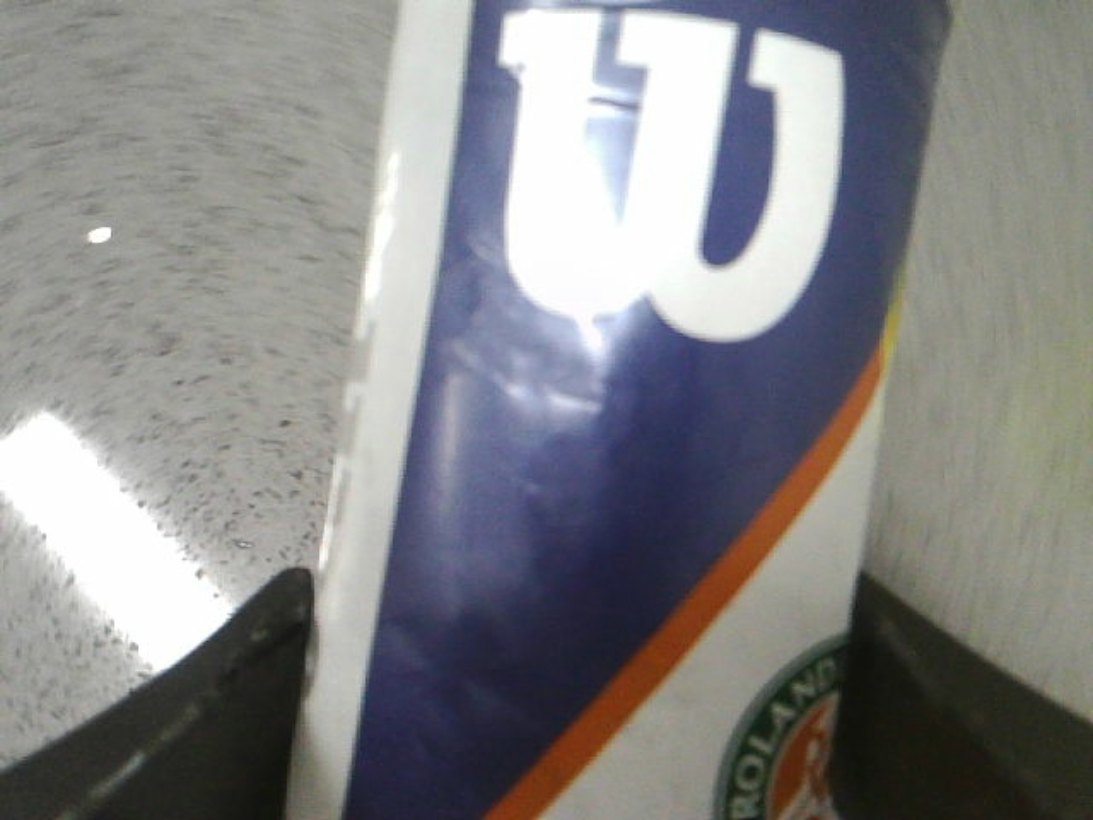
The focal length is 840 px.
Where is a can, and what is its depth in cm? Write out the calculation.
Pixel: (593, 537)
Opposite edges: (355, 372), (875, 446)
Apparent size = √((875 − 355)² + (446 − 372)²) = 525 px
Physical size ≈ 5.0 cm
Distance = focal length × physical size / apparent size = 840 × 5.0 / 525 = 8.0 cm
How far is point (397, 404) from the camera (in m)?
0.07
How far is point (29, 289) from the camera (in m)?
0.26
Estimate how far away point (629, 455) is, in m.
0.07
